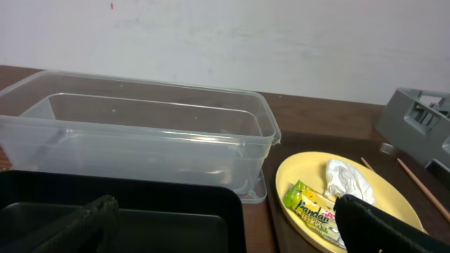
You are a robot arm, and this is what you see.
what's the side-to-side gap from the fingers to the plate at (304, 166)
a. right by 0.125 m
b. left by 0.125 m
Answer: a. right by 0.125 m
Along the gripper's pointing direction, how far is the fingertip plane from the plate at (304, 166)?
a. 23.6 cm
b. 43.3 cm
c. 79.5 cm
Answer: a. 23.6 cm
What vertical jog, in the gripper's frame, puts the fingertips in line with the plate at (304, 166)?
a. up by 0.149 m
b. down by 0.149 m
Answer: b. down by 0.149 m
